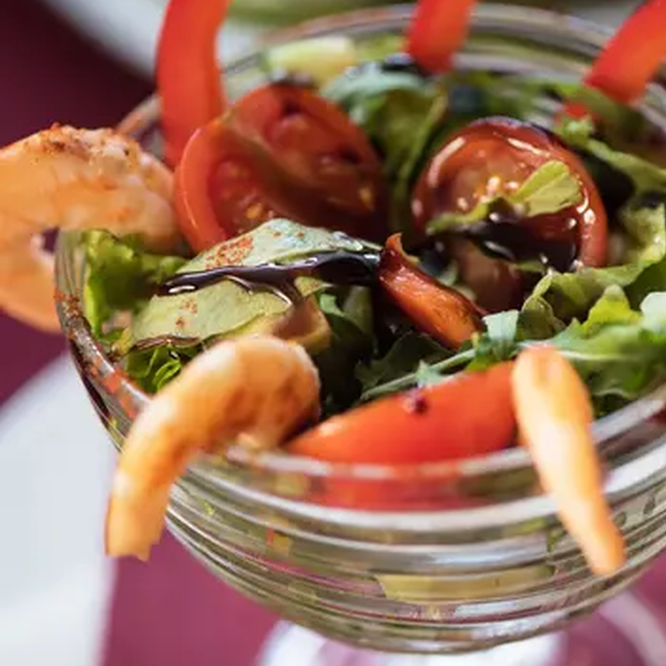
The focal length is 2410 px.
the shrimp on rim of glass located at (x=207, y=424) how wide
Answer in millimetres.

16 millimetres

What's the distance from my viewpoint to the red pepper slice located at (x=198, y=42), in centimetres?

42.0 centimetres

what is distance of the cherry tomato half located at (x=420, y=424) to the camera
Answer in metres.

0.357 metres

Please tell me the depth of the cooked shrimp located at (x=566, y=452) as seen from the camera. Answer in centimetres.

33.8 centimetres

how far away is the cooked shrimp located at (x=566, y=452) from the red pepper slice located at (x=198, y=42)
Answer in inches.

4.8 inches

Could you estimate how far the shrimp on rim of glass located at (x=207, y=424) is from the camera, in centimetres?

35.3 centimetres

